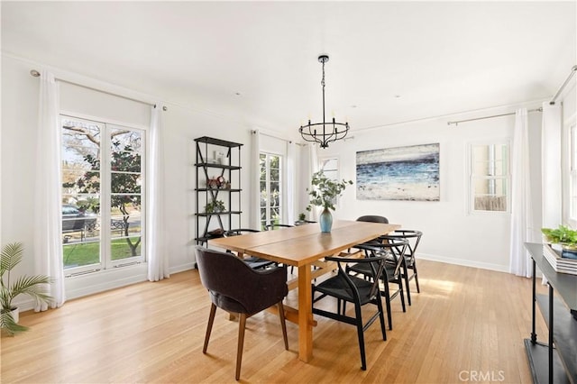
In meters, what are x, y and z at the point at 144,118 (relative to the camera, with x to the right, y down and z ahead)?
(-2.06, -1.05, 3.83)

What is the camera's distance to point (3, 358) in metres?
1.99

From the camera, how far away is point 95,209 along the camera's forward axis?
11.2 feet

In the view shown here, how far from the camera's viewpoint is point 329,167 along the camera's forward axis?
642cm

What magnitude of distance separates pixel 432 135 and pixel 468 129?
0.55m

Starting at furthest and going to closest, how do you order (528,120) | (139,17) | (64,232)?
(528,120)
(64,232)
(139,17)

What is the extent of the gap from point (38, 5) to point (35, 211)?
6.33ft

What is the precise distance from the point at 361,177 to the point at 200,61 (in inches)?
155

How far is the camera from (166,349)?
6.99 feet

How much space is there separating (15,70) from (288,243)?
3.33 m

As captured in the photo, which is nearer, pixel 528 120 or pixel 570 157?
pixel 570 157

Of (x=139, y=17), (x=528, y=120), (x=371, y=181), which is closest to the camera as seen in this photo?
(x=139, y=17)

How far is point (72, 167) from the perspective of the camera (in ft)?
10.6

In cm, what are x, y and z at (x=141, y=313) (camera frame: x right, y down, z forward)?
(-151, 125, 277)

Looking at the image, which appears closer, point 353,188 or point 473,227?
point 473,227

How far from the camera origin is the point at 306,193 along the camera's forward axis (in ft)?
21.7

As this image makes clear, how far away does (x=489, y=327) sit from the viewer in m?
2.45

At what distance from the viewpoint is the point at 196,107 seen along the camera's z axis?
441 cm

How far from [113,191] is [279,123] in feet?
10.8

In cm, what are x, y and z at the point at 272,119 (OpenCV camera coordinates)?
(-31, -144, 531)

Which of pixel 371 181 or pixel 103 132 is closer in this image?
pixel 103 132

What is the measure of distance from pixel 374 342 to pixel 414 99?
11.3 feet

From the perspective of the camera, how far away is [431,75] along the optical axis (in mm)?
3258
